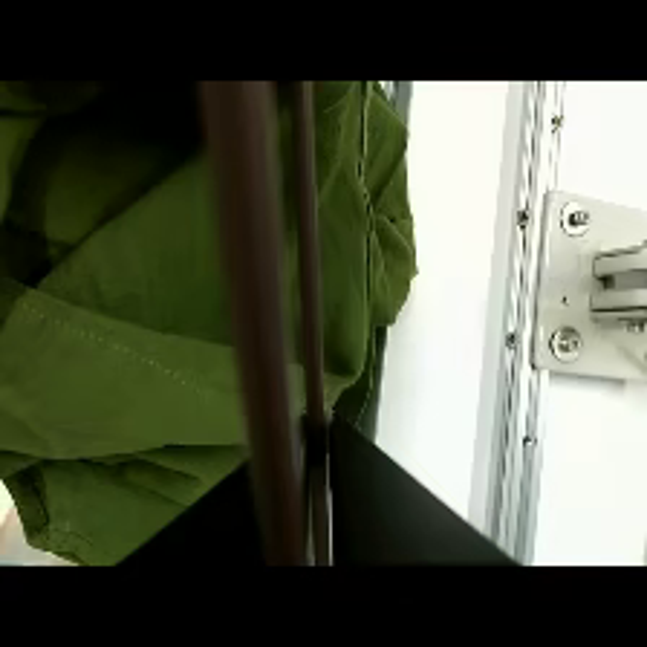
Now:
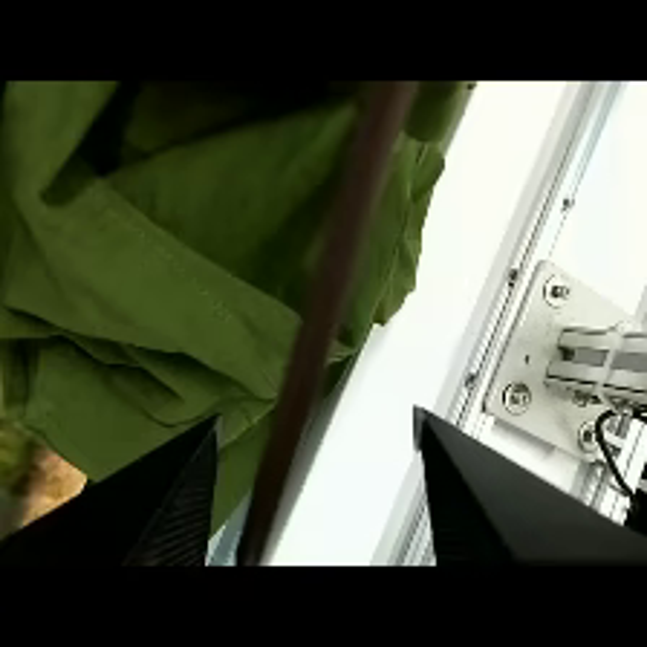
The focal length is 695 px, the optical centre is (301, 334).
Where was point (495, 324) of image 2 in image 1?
[519, 274]
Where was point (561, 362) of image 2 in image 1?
[603, 292]
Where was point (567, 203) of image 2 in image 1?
[556, 121]
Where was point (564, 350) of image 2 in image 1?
[603, 279]
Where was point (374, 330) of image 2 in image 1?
[389, 325]
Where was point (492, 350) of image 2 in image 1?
[524, 302]
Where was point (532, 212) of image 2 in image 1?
[523, 141]
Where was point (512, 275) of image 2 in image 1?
[521, 217]
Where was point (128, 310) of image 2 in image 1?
[99, 423]
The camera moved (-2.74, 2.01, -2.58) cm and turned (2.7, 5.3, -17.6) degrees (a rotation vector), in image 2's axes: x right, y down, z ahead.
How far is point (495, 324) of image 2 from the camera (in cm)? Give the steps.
In image 1: (519, 274)
Lens distortion: small
Without the rotation = (519, 274) rotated by (-2.7, -5.3, 17.6) degrees = (454, 365)
Shift in x = 454 - 495 = -41 px
Pixels from centre = 454 - 301 = 153 px
Depth = (focal length * move right - pixels from centre * move ahead) / shift = (695 * (-2.74) - 153 * (-2.58)) / (-41) = (-1904.3 - (-394.74)) / (-41) = -1509.56 / (-41) = 36.8 cm
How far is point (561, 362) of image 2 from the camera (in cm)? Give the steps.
In image 1: (603, 292)
Lens distortion: small
Without the rotation = (603, 292) rotated by (-2.7, -5.3, 17.6) degrees = (524, 406)
Shift in y = 406 - 362 = 44 px
Pixels from centre = 406 - 334 = 72 px
Depth = (focal length * move down - pixels from centre * move ahead) / shift = (695 * 2.01 - 72 * (-2.58)) / 44 = (1396.95 - (-185.76)) / 44 = 1582.71 / 44 = 36.0 cm
